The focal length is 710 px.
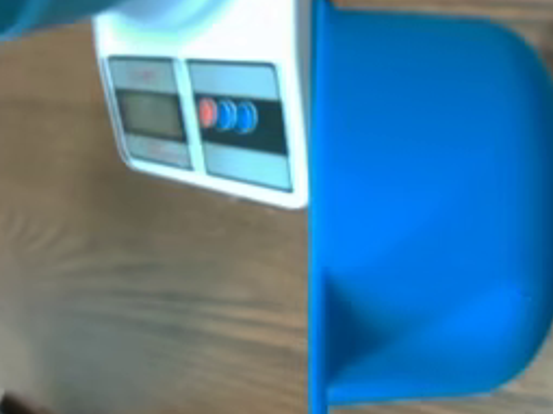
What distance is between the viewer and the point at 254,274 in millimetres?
360

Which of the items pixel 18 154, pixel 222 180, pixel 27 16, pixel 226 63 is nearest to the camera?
pixel 27 16

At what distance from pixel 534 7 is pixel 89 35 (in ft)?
0.98

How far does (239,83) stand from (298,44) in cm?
3.9

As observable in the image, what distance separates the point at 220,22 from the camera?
30.7cm

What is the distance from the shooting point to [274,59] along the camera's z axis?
0.946 feet

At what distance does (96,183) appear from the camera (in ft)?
1.56

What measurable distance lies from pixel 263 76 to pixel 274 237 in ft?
0.27

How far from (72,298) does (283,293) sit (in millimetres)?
255

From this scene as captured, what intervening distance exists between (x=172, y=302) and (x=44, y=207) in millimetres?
172

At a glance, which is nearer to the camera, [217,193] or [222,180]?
[222,180]

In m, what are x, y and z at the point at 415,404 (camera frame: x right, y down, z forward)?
(0.059, 0.084, 0.289)

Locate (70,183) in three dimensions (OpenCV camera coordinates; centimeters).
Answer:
(-14.1, -1.5, 50.8)

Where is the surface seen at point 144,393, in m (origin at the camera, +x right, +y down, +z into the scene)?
(-0.090, 0.128, 0.484)

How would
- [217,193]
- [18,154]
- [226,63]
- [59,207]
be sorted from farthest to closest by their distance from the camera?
[18,154] → [59,207] → [217,193] → [226,63]

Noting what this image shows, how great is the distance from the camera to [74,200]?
19.97 inches

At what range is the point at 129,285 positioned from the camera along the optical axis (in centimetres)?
46.9

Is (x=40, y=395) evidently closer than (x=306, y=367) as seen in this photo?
No

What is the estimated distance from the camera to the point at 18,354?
667mm

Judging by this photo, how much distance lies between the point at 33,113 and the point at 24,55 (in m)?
0.04

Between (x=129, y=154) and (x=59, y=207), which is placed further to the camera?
(x=59, y=207)

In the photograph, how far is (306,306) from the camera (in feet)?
1.09

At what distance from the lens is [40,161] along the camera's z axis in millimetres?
539
